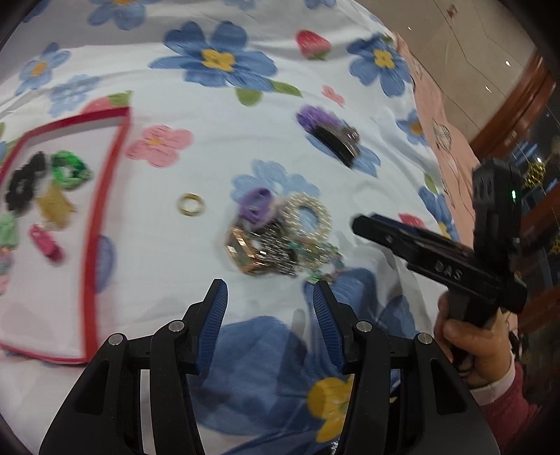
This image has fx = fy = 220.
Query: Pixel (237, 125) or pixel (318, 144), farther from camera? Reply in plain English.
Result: That's pixel (318, 144).
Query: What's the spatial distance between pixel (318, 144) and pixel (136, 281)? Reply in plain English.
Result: roughly 12.2 in
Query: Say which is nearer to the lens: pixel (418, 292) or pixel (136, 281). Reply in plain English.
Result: Going with pixel (136, 281).
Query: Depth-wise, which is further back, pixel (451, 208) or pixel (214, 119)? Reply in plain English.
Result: Pixel (451, 208) is further away.
